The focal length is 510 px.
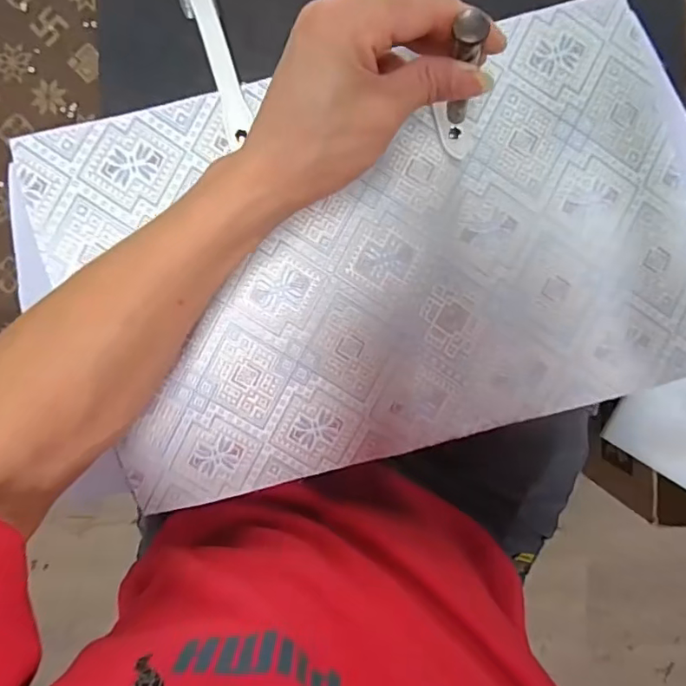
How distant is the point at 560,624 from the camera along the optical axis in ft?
3.83

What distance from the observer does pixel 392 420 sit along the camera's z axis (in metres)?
0.36

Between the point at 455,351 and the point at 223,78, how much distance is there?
23.7 centimetres

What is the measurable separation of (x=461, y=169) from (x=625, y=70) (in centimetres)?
13.1

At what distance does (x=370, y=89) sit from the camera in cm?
23.1

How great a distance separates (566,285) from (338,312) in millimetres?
156

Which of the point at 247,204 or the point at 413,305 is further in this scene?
the point at 413,305

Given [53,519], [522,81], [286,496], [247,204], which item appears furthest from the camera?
[53,519]

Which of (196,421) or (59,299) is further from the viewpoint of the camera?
(196,421)

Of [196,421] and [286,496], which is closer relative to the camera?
[196,421]

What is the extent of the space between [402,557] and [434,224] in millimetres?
227

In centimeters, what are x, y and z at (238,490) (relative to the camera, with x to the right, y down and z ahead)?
(-7.4, 10.4, 37.5)

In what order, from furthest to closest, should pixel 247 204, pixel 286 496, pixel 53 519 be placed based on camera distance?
pixel 53 519 → pixel 286 496 → pixel 247 204

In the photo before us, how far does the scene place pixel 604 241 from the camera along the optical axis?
1.087ft

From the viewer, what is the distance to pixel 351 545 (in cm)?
35.7

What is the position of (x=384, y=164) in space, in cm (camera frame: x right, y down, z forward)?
(2.9, -12.0, 32.9)

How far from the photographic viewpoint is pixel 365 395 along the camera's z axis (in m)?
0.35

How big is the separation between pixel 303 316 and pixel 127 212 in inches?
5.17

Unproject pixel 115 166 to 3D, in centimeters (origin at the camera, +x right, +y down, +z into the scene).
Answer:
(-14.5, -11.5, 32.5)

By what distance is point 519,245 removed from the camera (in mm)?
333

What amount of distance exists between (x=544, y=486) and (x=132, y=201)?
0.43 m

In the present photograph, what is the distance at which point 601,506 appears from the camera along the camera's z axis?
3.668 feet

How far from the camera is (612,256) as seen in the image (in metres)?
0.33
